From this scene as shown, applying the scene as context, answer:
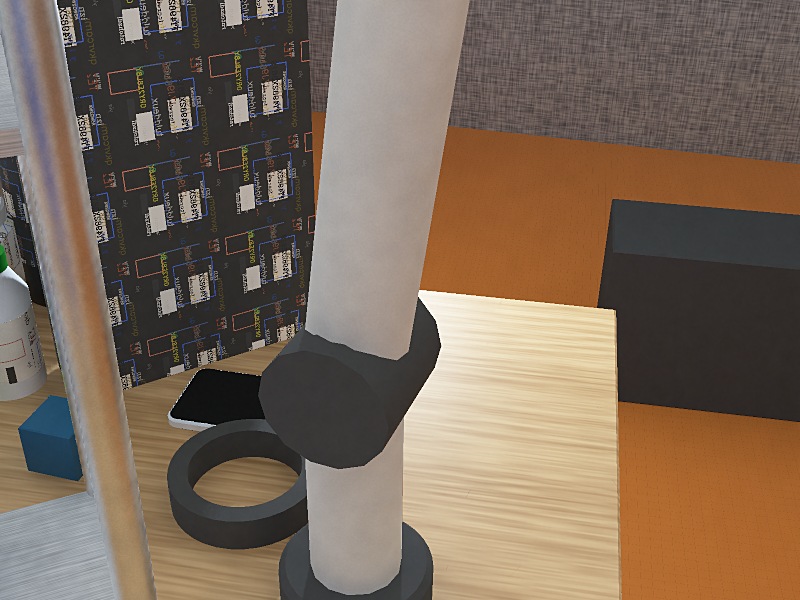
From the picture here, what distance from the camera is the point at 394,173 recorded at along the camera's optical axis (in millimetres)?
407

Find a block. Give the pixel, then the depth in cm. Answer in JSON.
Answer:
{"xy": [51, 440], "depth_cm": 65.8}

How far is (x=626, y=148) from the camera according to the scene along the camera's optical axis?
9.586ft

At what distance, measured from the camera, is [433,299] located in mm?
883

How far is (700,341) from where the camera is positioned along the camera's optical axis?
176.7cm

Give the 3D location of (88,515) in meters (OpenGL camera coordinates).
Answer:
(-0.201, -0.139, -0.632)

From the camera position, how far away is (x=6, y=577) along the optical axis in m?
0.59

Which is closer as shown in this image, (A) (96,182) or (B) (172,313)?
(A) (96,182)

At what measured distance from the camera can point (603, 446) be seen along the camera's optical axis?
0.71 meters

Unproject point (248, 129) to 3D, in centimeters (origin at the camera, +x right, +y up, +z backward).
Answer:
(-11.0, 12.4, -71.5)

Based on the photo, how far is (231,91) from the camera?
694mm

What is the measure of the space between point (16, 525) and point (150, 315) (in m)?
0.19

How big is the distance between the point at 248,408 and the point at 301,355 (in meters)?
0.29

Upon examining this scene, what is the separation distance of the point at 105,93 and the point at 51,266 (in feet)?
1.00

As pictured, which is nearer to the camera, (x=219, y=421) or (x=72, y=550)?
(x=72, y=550)

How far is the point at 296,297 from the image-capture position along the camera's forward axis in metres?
0.81

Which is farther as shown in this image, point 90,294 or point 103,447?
point 103,447

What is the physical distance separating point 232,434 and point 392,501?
0.20 m
